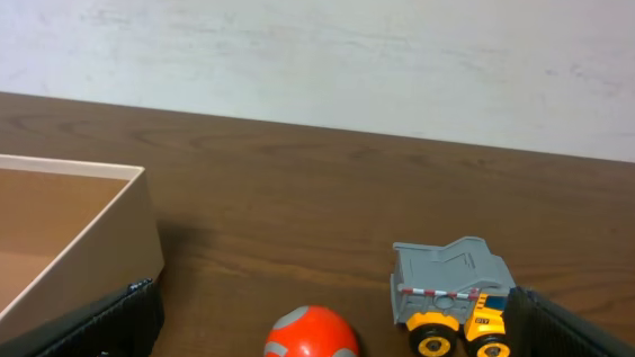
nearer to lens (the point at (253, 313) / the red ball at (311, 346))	the red ball at (311, 346)
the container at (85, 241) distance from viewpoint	22 cm
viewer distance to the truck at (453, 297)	24 cm
